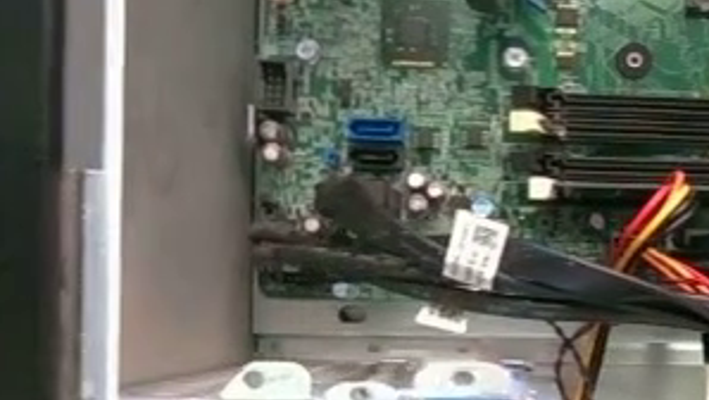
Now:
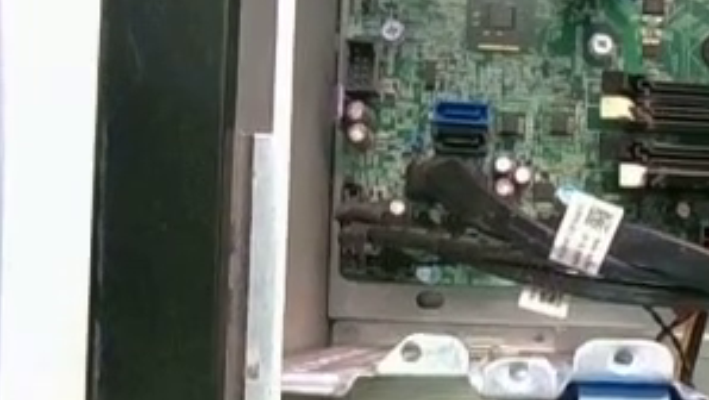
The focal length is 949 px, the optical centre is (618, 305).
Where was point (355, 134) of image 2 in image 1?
[269, 153]
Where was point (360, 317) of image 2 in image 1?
[283, 333]
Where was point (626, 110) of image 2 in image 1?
[536, 123]
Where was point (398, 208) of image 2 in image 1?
[313, 225]
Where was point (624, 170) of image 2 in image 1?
[533, 183]
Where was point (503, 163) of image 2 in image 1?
[416, 178]
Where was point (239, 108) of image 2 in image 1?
[65, 146]
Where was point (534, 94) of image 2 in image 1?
[449, 108]
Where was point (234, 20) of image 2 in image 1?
[57, 60]
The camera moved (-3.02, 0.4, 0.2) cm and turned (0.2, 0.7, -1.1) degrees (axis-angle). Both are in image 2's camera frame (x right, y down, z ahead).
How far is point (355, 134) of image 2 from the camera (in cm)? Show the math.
In image 1: (269, 153)
Lens distortion: small
Without the rotation = (269, 153) rotated by (-0.2, -0.7, 1.1) degrees = (259, 149)
Parallax in x = 259 − 355 = -96 px
Pixels from centre = 259 − 618 = -359 px
Depth = (focal length × move right − pixels from centre × move ahead) ÷ parallax = (949 × (-3.02) − (-359) × 0.2) ÷ (-96) = (-2865.98 − (-71.8)) ÷ (-96) = -2794.18 ÷ (-96) = 29.1 cm
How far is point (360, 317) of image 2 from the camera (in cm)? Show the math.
In image 1: (283, 333)
Lens distortion: small
Without the rotation = (283, 333) rotated by (-0.2, -0.7, 1.1) degrees = (269, 330)
Parallax in x = 269 − 360 = -91 px
Pixels from centre = 269 − 618 = -349 px
Depth = (focal length × move right − pixels from centre × move ahead) ÷ parallax = (949 × (-3.02) − (-349) × 0.2) ÷ (-91) = (-2865.98 − (-69.8)) ÷ (-91) = -2796.18 ÷ (-91) = 30.7 cm
